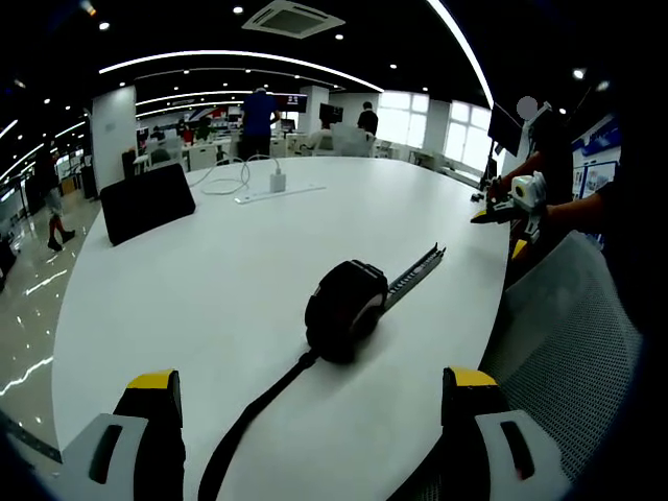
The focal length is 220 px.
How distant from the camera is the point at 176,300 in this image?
0.797 feet

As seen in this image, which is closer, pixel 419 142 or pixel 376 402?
pixel 376 402

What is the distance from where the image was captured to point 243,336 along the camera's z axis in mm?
217

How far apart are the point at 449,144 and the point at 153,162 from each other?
19.576 ft

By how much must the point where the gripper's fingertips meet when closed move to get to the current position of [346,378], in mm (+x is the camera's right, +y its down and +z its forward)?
(20, 50, 75)

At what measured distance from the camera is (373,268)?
198 millimetres

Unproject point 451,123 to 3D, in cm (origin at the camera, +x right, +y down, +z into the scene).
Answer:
(316.5, -341.7, 389.8)

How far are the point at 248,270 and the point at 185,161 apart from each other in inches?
131.37

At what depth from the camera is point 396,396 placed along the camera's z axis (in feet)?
0.573

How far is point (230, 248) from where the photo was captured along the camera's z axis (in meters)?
0.351

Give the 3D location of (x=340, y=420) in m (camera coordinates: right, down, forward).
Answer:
(0.017, 0.133, 0.155)

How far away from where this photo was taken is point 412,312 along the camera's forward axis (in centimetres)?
26.7

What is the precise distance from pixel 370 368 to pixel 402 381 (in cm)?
3.6

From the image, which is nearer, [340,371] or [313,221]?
[340,371]

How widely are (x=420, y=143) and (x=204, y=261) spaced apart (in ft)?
19.688

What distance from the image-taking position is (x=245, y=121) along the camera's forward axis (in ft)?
8.148

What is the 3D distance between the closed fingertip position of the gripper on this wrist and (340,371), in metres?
0.094

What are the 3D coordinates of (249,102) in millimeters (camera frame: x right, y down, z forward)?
(-976, -2214, 2341)

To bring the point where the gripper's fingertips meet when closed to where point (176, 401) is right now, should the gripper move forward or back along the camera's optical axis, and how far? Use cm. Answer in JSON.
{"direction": "back", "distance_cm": 4.5}

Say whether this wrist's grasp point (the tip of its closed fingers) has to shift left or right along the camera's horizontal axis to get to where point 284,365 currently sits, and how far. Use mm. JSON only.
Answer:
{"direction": "left", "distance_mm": 39}

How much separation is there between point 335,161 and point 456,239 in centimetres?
92.4

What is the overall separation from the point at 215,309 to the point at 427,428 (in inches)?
10.33

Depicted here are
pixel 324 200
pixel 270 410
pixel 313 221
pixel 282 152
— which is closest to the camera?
pixel 270 410

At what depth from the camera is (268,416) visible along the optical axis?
15.2 centimetres

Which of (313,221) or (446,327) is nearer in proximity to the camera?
(446,327)

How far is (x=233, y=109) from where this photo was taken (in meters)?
4.894

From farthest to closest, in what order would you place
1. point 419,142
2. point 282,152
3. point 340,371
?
point 419,142 > point 282,152 > point 340,371
